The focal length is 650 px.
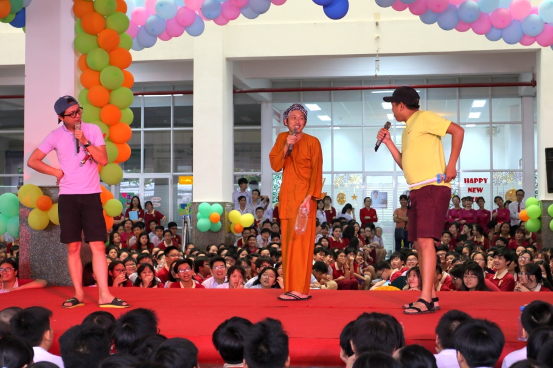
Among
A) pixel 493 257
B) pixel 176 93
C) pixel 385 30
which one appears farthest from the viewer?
pixel 176 93

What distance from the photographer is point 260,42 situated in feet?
41.5

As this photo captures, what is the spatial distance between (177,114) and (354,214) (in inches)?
208

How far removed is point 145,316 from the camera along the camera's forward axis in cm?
315

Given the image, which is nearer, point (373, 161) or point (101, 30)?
point (101, 30)

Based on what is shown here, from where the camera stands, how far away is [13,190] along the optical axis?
18.0m

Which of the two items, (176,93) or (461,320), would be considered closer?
(461,320)

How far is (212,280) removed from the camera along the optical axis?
678 centimetres

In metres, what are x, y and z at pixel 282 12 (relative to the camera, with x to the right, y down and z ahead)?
(0.12, -3.35, 12.64)

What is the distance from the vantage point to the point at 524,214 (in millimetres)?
11570

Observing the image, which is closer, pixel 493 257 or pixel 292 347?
pixel 292 347

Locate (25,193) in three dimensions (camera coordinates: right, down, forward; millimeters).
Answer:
(-2115, 80, 5465)

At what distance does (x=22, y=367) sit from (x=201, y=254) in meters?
6.11

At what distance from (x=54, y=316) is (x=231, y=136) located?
8.91m

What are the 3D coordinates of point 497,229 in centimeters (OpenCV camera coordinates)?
(432, 89, 1265)

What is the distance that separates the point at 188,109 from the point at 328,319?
1352cm

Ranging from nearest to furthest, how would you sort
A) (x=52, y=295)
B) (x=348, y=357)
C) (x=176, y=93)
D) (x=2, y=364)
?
(x=2, y=364), (x=348, y=357), (x=52, y=295), (x=176, y=93)

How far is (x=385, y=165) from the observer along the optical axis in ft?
53.6

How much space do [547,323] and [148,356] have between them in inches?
74.5

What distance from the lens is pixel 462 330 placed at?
273cm

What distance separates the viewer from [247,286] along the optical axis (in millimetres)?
6664

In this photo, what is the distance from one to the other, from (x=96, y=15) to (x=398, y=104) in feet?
9.98

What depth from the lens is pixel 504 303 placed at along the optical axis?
4504 millimetres
